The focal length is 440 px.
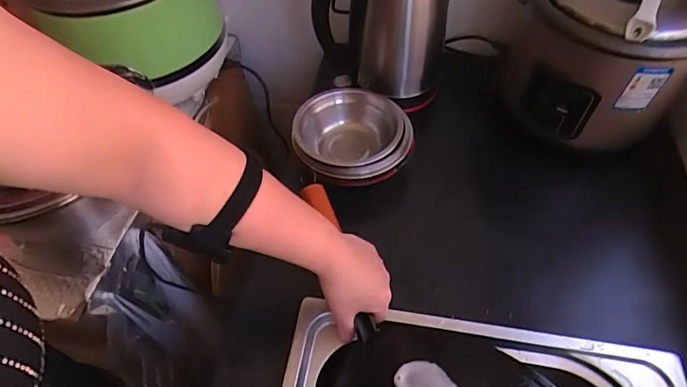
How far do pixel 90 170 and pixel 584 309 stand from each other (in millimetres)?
763

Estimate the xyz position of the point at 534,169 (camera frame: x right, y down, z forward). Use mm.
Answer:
(294, -37, 676)

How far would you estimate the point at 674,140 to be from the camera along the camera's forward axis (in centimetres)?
59.7

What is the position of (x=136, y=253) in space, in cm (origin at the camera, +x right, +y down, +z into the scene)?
(-29.4, 8.5, 62.4)

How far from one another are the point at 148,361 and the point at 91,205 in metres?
0.239

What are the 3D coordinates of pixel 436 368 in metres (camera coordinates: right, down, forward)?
(0.086, 0.162, 0.404)

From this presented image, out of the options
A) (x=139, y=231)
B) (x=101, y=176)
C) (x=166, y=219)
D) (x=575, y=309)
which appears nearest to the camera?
(x=101, y=176)

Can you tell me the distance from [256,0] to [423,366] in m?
0.671

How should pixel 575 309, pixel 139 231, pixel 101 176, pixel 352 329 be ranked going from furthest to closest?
pixel 575 309 > pixel 139 231 > pixel 352 329 > pixel 101 176

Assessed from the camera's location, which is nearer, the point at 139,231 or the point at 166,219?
the point at 166,219

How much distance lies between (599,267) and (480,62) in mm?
409

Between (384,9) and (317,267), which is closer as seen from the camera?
(317,267)

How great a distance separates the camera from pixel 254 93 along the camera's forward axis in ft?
2.581

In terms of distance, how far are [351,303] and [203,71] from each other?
1.476 ft

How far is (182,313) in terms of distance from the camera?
702 millimetres

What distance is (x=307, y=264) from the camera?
43.5cm

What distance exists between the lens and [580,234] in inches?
28.01

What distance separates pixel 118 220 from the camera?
62.0cm

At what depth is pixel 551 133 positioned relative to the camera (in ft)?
2.076

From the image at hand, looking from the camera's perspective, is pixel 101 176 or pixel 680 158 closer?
pixel 101 176

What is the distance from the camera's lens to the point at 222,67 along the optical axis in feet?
2.429

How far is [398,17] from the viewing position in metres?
0.685

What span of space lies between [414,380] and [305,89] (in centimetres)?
60.7
